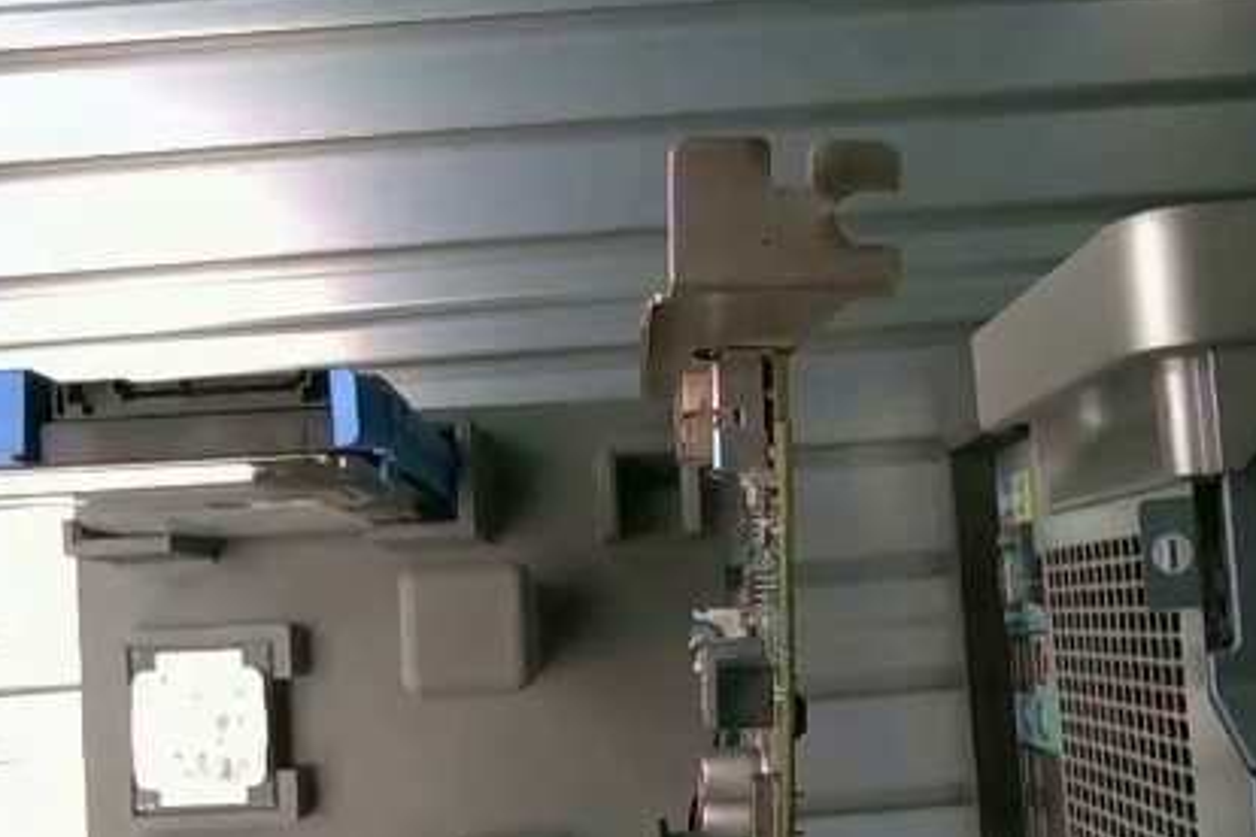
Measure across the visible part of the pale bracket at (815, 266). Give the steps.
Actual size ≈ 2.6 cm
Edge pixels: (668, 266), (899, 266)
Apparent size = 899 - 668 = 231 px
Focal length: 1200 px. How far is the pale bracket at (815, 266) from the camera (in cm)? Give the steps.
Distance = focal length * actual size / apparent size = 1200 * 2.6 / 231 = 13.5 cm
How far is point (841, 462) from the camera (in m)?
0.413
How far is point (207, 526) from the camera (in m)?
0.349
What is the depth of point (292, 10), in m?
0.418
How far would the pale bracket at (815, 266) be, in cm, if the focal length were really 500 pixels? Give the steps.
Distance = focal length * actual size / apparent size = 500 * 2.6 / 231 = 5.6 cm
